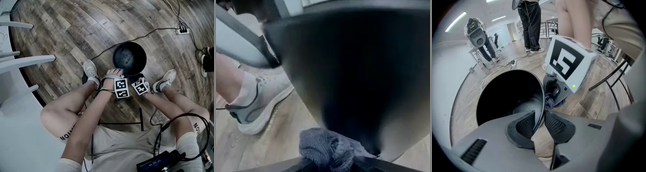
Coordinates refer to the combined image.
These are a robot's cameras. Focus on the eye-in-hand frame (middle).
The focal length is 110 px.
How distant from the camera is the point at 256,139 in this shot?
0.970 feet

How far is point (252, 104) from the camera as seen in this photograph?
26.8cm

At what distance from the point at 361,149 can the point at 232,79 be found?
32.5cm

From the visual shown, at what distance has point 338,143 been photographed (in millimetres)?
91

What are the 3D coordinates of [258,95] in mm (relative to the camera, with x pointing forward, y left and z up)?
(281, 181, -23)

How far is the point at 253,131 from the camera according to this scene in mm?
274

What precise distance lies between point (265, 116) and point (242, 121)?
0.225 feet

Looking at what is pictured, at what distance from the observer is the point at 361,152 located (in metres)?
0.095

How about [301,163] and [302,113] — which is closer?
[301,163]

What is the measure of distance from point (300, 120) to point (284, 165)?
0.241m

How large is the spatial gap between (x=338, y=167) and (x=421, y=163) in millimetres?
221

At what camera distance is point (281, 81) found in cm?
38.2

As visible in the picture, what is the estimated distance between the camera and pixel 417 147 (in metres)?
0.166

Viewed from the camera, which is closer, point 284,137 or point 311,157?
point 311,157

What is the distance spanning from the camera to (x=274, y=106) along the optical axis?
0.379m

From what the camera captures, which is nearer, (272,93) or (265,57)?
(265,57)

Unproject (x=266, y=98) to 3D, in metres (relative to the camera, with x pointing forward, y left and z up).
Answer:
(0.315, 0.172, -0.035)
